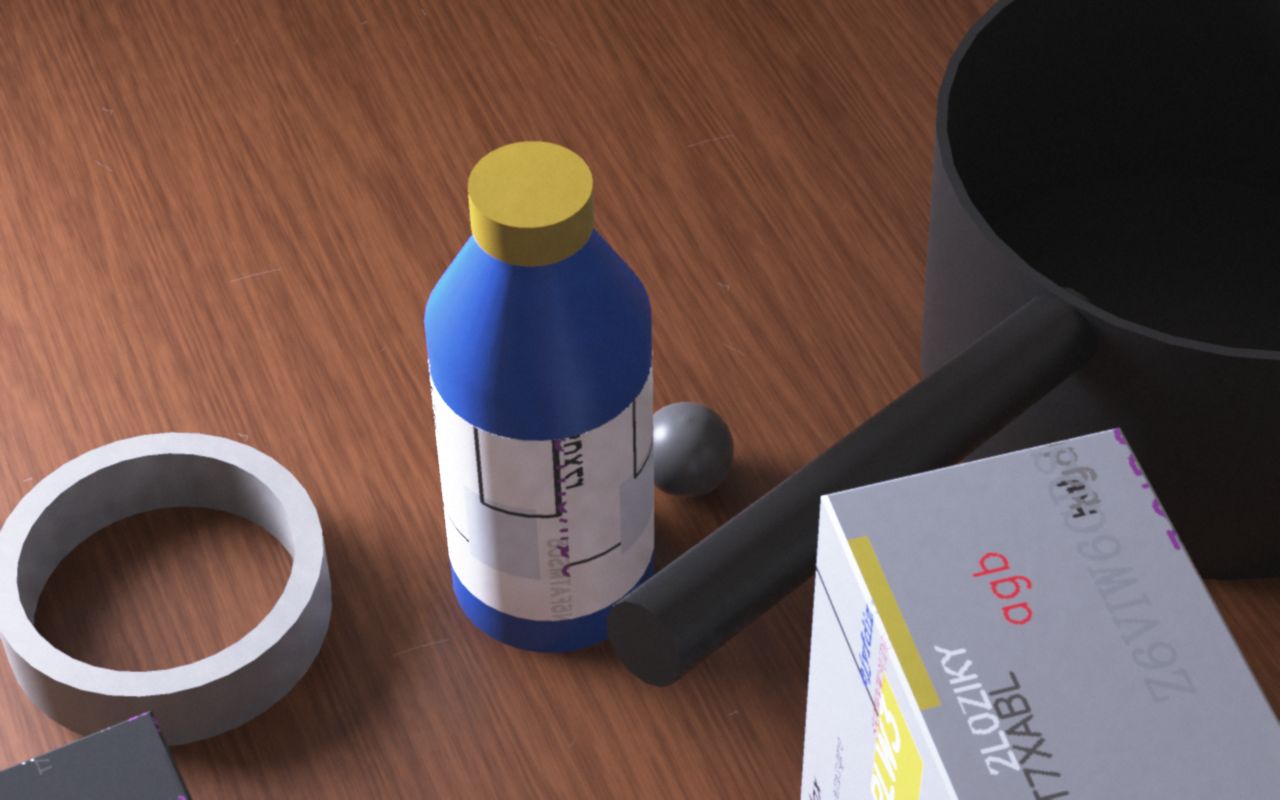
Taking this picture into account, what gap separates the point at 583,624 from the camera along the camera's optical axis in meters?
0.695

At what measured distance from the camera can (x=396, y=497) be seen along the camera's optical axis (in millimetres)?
740

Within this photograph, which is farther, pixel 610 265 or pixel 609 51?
pixel 609 51

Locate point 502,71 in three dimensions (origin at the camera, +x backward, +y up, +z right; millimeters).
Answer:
(-863, 112, -47)

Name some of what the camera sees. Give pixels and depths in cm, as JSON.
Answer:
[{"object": "bottle", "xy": [542, 407], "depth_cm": 62.5}, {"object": "ball", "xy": [690, 449], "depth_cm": 71.8}]

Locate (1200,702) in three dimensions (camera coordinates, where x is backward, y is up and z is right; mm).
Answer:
(-427, -51, 94)

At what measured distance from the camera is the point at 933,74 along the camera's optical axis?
86.0 cm

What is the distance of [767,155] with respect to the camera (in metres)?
0.834

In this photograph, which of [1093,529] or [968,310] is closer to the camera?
[1093,529]

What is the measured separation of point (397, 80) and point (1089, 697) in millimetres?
488

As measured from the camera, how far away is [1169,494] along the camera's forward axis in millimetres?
692

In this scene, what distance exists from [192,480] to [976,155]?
0.833 ft

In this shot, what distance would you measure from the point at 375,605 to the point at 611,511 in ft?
0.287

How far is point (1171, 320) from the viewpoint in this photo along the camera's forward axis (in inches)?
30.61

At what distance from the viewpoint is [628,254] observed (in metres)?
0.805

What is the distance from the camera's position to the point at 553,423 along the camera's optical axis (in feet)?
2.067

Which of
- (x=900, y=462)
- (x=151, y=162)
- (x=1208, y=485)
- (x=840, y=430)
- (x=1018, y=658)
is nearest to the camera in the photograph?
(x=1018, y=658)

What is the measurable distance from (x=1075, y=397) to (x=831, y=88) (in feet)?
0.690
